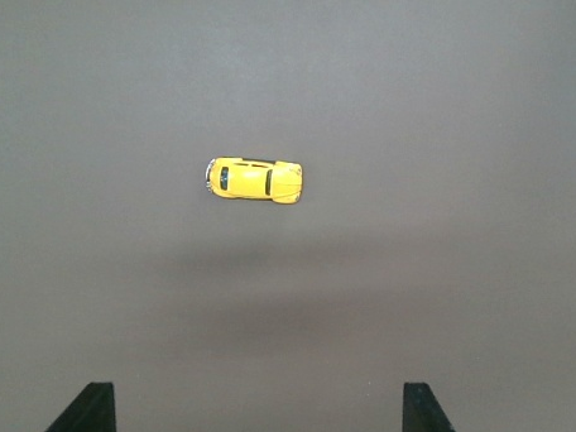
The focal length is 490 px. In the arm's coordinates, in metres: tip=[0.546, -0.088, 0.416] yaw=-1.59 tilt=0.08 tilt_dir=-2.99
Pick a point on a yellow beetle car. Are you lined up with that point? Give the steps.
Yellow beetle car: pixel (233, 177)
Going straight down, the gripper lands at: (278, 202)
Gap right in the picture: about -0.051 m
Gap up in the picture: about 0.031 m
Picture right, in the arm's axes = (cos(yaw), sin(yaw)) = (cos(-1.59), sin(-1.59)) = (-0.019, -1.000)
Picture up, in the arm's axes = (-sin(yaw), cos(yaw)) = (1.000, -0.019)
Move = gap right * picture right + gap up * picture up = -0.051 * (-0.019, -1.000) + 0.031 * (1.000, -0.019) = (0.032, 0.050) m
Goal = tip + move = (0.546, -0.088) + (0.032, 0.050) = (0.578, -0.038) m
Distance to move = sqrt(0.032^2 + 0.050^2) = 0.059 m
Lined up (within 0.02 m)? 0.059 >= 0.02, so no
